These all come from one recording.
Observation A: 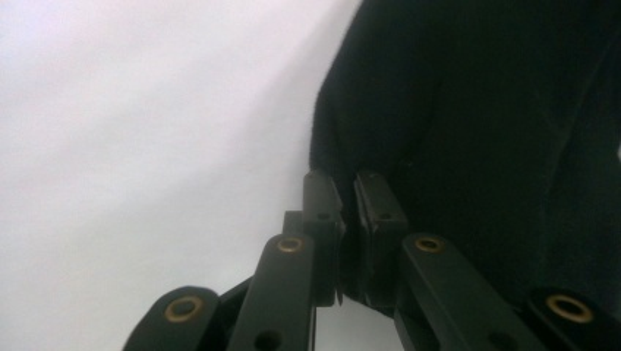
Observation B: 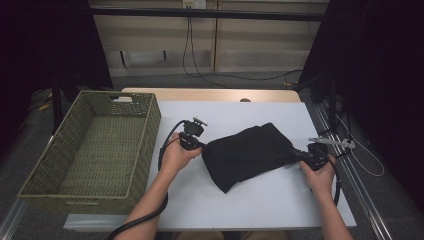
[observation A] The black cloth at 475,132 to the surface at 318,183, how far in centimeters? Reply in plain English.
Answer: Roughly 10.0 cm.
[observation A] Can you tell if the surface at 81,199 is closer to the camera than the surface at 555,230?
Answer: yes
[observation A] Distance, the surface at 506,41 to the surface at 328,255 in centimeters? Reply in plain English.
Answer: Roughly 16.2 cm in a straight line.
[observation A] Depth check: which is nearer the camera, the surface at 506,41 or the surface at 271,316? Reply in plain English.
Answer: That's the surface at 271,316.
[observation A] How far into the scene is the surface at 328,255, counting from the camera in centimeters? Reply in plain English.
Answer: Maybe 8.1 cm.
